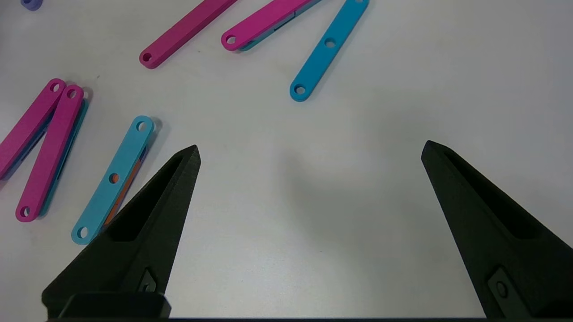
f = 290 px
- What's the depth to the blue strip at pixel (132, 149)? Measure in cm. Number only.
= 25.0
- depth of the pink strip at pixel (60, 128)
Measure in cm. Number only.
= 26.2
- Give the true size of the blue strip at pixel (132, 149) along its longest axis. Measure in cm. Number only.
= 11.7
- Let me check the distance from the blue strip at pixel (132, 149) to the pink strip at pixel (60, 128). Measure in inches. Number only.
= 3.0
